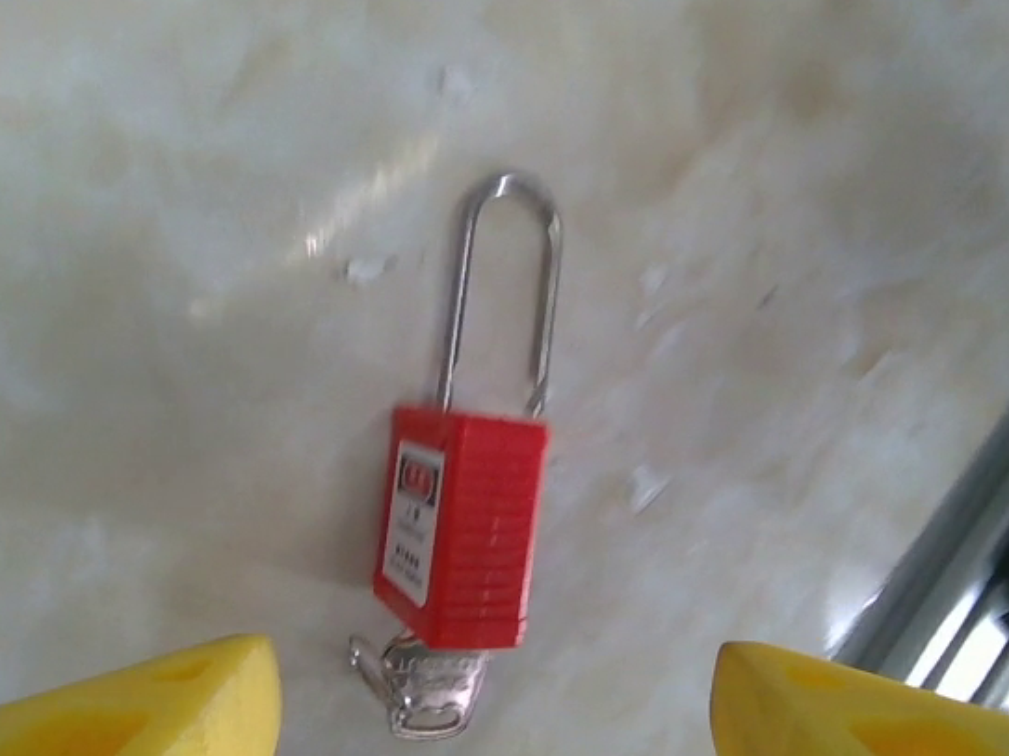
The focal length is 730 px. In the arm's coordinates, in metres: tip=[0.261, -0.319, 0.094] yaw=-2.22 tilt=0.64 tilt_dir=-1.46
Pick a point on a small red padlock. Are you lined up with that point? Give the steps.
Small red padlock: at (463, 469)
Spot straight below the gripper: (328, 551)
Offset right in the image ≈ 0.016 m
Offset up in the image ≈ 0.022 m
Image right, in the arm's axes = (cos(yaw), sin(yaw)) = (cos(-2.22), sin(-2.22)) = (-0.605, -0.797)
Image up, in the arm's axes = (-sin(yaw), cos(yaw)) = (0.797, -0.605)
Move = offset right * image right + offset up * image up = 0.016 * (-0.605, -0.797) + 0.022 * (0.797, -0.605) = (0.008, -0.026) m
Target = tip + move = (0.261, -0.319) + (0.008, -0.026) = (0.269, -0.345) m
Length of the move = sqrt(0.008^2 + (-0.026)^2) = 0.027 m
Lined up (within 0.02 m)? 0.027 >= 0.02, so no
